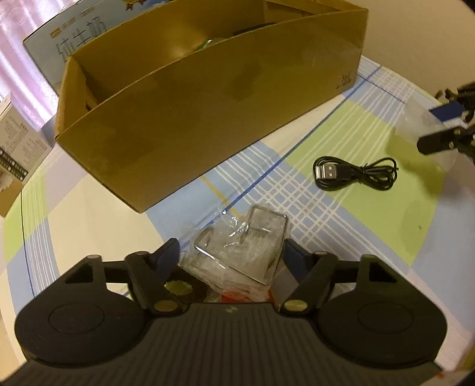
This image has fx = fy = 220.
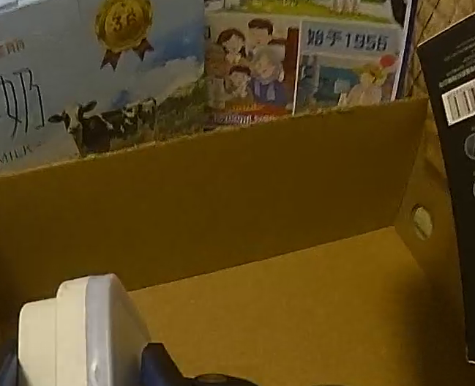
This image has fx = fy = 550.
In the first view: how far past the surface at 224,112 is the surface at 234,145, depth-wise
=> Roughly 4.3 centimetres.
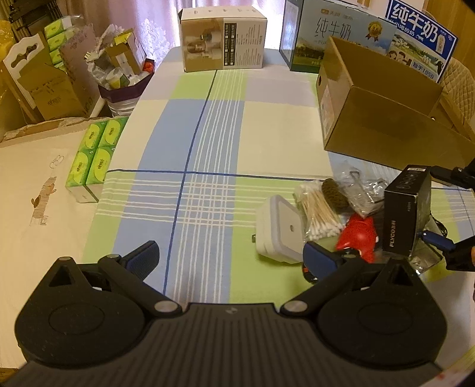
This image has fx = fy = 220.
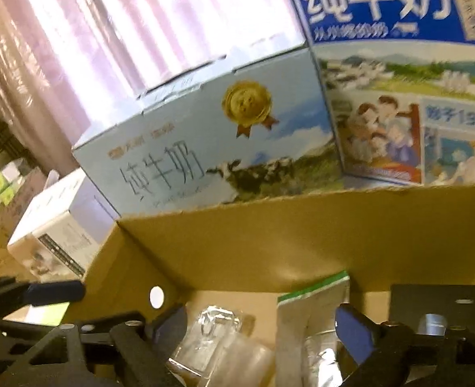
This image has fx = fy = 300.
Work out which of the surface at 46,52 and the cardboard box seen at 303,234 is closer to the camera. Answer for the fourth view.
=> The cardboard box seen at 303,234, by the look of it.
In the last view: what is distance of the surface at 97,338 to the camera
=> Close to 7.9 centimetres.
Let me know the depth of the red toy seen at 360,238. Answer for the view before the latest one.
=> Approximately 21.5 centimetres.
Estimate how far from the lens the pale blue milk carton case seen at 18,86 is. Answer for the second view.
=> Its depth is about 33.2 centimetres.
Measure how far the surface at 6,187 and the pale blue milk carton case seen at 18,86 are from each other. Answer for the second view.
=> Just about 8.3 centimetres.
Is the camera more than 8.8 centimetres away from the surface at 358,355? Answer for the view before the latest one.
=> no
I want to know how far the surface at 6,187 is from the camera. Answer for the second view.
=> Around 28.7 centimetres.
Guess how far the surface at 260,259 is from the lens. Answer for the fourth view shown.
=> Close to 26.4 centimetres.
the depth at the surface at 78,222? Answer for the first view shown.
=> 22.4 centimetres, roughly.
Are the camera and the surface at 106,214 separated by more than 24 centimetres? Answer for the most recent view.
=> yes
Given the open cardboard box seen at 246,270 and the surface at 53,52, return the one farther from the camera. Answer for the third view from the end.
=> It's the open cardboard box seen at 246,270.
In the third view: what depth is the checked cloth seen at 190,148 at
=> The camera is 32.7 centimetres from the checked cloth seen at 190,148.
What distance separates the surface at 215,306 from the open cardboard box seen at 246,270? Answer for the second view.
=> Best guess: 4.1 centimetres.
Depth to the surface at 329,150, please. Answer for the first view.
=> It's roughly 22.1 centimetres from the lens.
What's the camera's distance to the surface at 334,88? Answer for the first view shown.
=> Looks like 24.0 centimetres.
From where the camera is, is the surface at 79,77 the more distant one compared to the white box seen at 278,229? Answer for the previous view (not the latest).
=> yes
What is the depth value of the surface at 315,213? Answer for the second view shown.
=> I'd estimate 40.4 centimetres.
